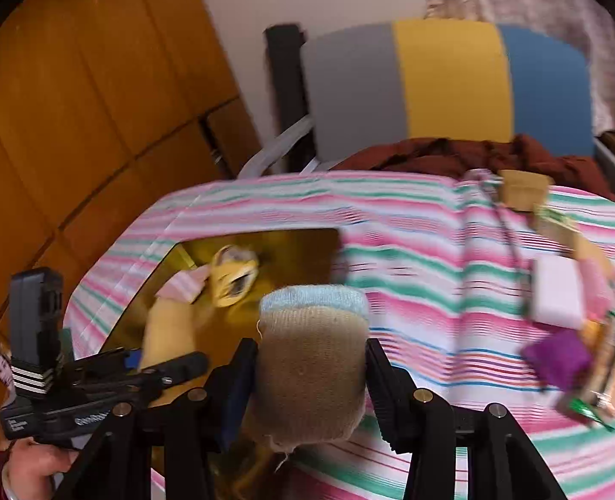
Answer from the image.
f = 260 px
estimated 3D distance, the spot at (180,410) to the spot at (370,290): 0.223 meters
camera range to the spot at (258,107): 1.308 meters
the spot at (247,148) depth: 1.351 meters
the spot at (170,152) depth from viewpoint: 0.933 meters
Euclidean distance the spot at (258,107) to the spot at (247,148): 0.249 meters
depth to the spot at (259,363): 0.103 meters
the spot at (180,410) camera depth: 0.060 meters
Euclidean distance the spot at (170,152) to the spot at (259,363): 1.093 meters
